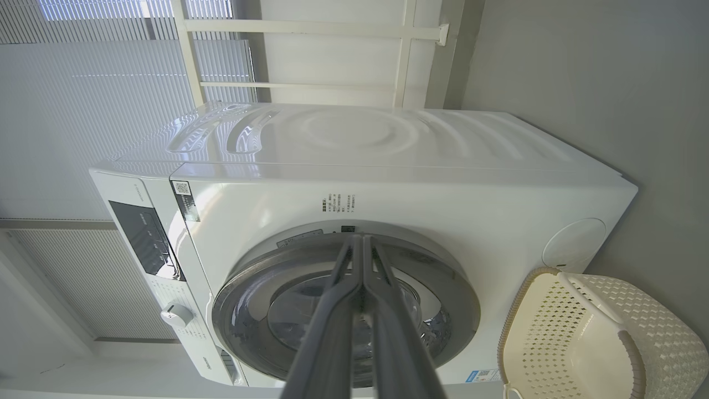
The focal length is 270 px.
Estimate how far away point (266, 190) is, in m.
0.353
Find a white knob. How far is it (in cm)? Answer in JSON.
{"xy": [175, 315], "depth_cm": 48.0}
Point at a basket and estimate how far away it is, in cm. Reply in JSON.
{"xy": [596, 344], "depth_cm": 46.3}
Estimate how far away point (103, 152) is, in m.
1.124
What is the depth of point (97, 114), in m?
1.040
